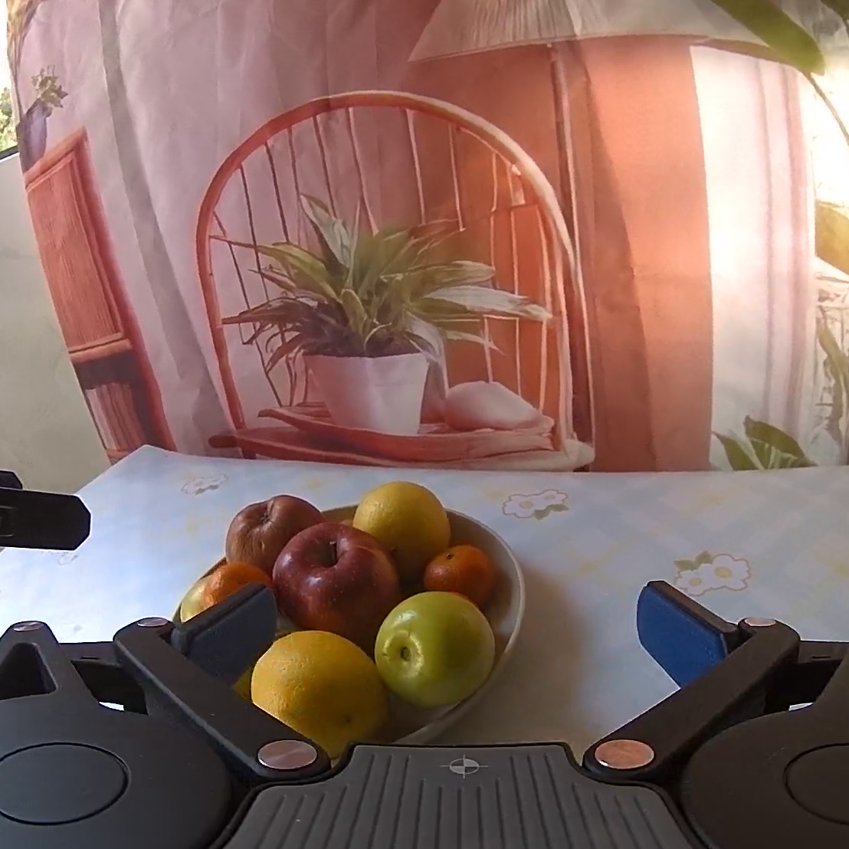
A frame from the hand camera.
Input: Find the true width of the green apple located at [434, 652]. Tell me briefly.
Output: The green apple located at [434, 652]: about 48 millimeters.
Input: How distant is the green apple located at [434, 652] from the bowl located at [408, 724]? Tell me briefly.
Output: Estimated: 39 millimeters.
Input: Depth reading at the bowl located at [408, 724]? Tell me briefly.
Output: 217 millimeters from the camera.
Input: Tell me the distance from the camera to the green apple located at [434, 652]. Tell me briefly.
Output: It's roughly 208 millimeters from the lens.
